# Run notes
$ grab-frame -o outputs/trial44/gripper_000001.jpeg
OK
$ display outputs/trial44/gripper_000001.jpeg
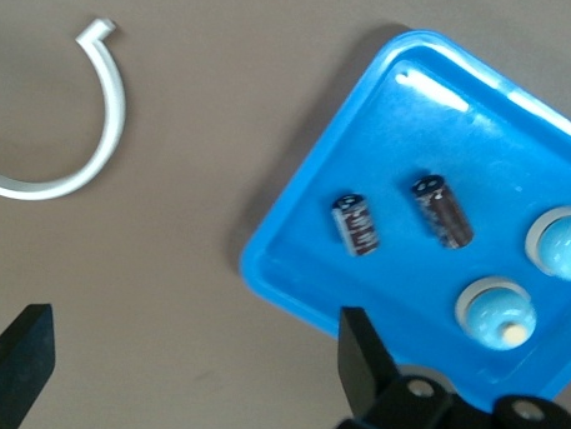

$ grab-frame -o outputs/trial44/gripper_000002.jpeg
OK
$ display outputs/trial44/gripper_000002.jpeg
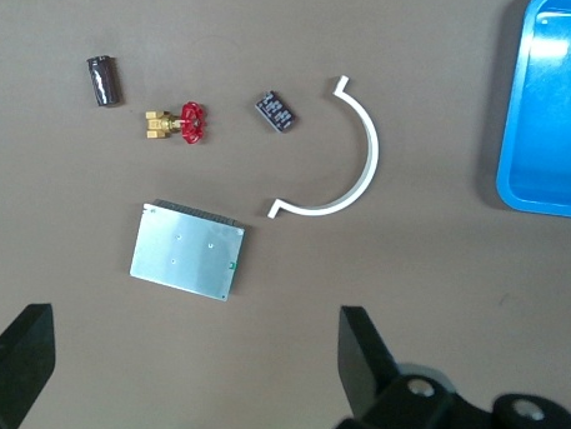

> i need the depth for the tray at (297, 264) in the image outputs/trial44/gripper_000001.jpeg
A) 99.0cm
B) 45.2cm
B
